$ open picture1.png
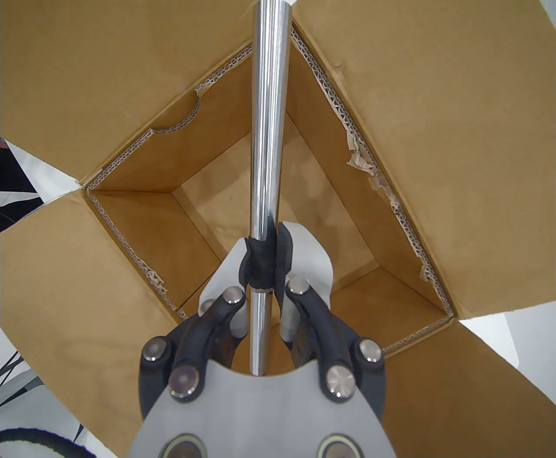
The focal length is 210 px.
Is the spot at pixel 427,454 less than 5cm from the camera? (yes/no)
No.
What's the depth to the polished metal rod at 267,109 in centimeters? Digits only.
10
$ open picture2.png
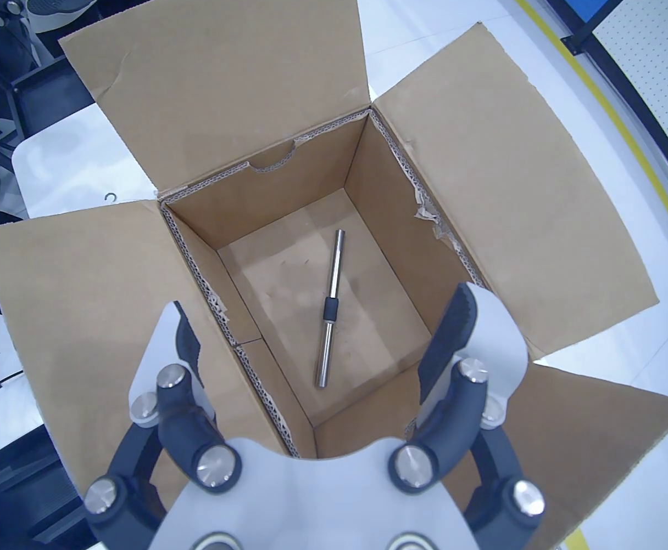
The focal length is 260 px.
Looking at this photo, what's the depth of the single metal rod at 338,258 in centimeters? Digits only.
38
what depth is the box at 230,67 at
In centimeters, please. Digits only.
19
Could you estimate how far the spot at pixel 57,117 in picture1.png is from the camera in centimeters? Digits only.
14
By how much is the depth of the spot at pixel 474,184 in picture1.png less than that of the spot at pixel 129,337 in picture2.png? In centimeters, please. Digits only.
4
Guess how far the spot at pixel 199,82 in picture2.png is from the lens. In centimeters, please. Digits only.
19
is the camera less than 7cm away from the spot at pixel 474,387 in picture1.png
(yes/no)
No.
